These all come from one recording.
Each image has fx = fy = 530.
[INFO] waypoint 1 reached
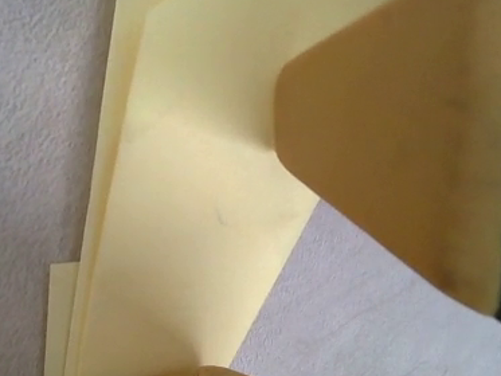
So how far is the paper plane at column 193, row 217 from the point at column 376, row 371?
Around 9.4 centimeters
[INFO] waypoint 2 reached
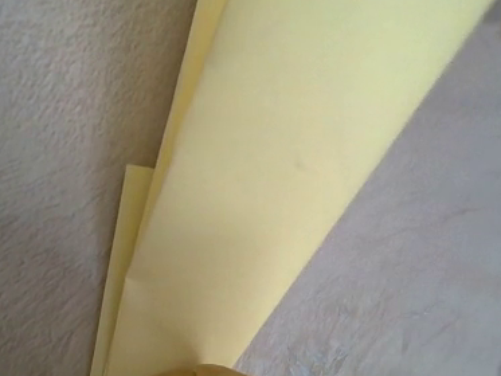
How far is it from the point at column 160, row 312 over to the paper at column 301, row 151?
Around 3.5 centimeters
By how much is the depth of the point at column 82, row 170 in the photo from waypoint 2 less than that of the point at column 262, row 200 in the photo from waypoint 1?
3.2 centimeters
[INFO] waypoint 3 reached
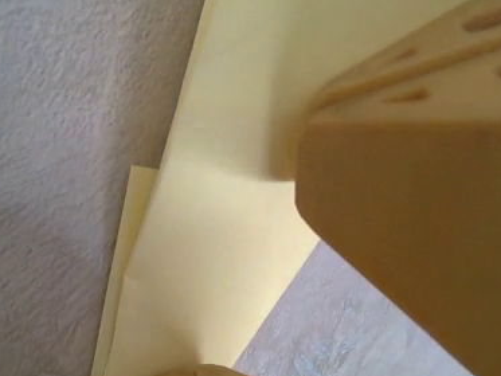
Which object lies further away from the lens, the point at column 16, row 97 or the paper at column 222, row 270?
The paper at column 222, row 270
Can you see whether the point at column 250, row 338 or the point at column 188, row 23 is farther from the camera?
The point at column 250, row 338
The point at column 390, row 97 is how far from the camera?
Around 6.5 centimeters
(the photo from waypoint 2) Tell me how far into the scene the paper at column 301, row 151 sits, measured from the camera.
Around 9.0 centimeters
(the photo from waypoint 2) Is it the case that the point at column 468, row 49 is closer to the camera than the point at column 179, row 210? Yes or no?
No
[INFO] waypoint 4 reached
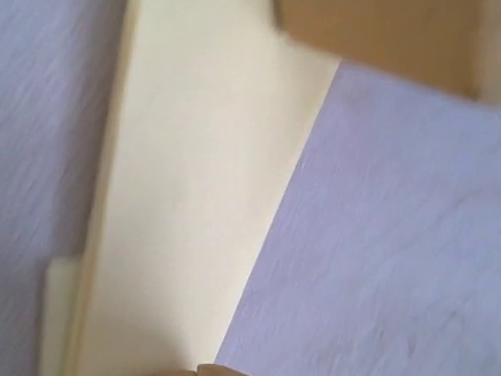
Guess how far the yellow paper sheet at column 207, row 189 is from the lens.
Around 9.0 centimeters
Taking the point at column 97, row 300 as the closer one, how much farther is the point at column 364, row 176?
Around 5.8 centimeters
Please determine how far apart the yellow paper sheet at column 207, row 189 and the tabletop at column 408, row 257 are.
Around 9.2 centimeters
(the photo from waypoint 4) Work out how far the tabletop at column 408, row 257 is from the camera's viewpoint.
Around 16.2 centimeters
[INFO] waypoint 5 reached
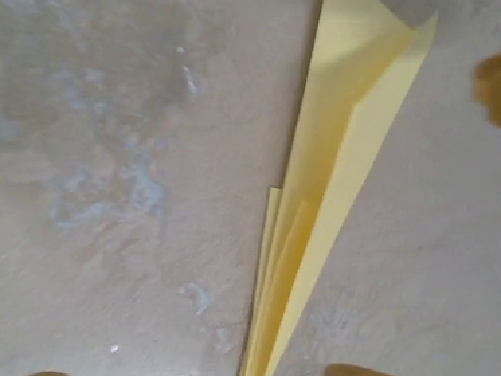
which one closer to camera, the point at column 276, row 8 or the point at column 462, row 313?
The point at column 276, row 8
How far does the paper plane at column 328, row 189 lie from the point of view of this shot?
Around 23.6 centimeters
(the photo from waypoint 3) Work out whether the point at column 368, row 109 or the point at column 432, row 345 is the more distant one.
The point at column 432, row 345
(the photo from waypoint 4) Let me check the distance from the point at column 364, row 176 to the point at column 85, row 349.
Around 8.3 centimeters
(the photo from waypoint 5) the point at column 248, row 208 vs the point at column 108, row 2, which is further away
The point at column 248, row 208
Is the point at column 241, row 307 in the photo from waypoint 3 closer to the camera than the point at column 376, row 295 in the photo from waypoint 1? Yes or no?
Yes
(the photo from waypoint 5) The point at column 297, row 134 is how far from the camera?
Around 22.5 centimeters
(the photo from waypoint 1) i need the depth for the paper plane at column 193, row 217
Around 8.9 centimeters
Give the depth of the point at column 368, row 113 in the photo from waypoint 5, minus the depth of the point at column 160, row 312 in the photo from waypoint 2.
17.6 centimeters
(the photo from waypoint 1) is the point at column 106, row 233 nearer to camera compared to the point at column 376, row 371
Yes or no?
Yes
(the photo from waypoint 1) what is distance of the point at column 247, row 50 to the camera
Around 9.4 centimeters
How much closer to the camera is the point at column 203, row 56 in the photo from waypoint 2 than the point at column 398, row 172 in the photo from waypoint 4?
6.7 centimeters
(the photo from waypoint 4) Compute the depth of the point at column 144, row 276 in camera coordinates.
Around 8.2 centimeters
